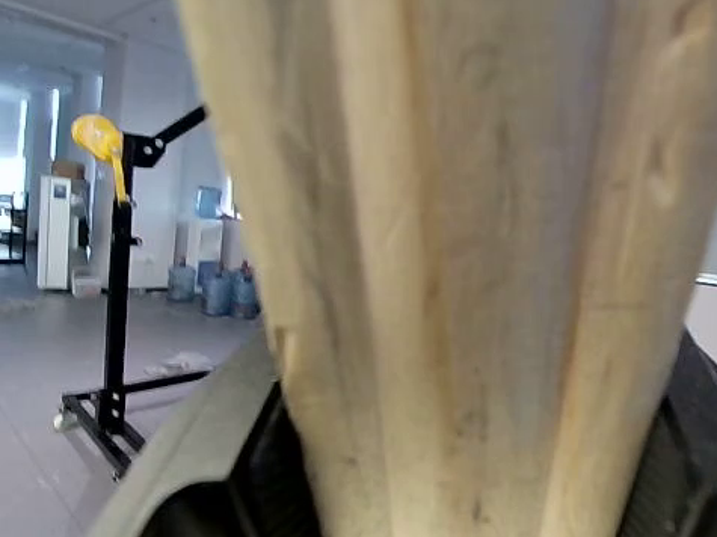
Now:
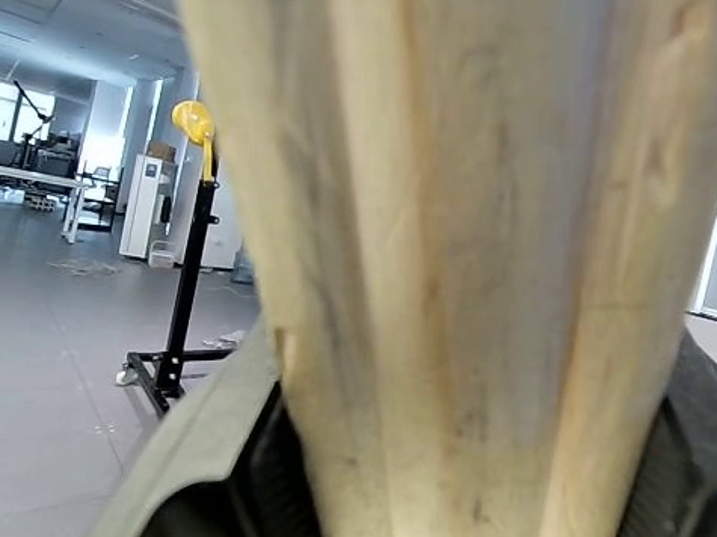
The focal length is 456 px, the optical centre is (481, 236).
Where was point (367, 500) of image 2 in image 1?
moved
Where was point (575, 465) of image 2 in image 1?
moved
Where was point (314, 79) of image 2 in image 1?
moved
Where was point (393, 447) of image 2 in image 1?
moved
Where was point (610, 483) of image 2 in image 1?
moved
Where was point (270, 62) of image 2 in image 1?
moved
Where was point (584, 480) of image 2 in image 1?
moved
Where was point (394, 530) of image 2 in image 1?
moved
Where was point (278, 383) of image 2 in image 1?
on the gripper
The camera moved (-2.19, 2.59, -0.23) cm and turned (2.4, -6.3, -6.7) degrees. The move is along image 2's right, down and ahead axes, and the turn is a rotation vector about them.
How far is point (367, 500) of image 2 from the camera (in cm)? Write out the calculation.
Match in image 1: it moved, so can't triangulate
Depth ≈ 6.5 cm
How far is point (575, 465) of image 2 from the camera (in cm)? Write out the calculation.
Match in image 1: it moved, so can't triangulate
Depth ≈ 6.3 cm
